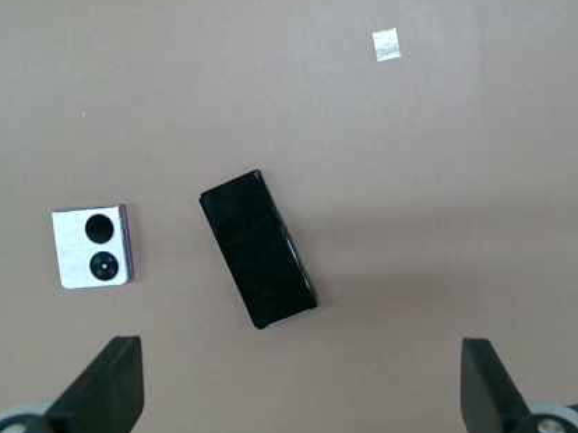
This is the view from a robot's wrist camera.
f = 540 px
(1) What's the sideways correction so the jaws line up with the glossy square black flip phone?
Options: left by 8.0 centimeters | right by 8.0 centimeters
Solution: left by 8.0 centimeters
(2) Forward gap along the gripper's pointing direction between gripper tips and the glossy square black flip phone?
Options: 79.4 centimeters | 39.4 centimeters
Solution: 39.4 centimeters
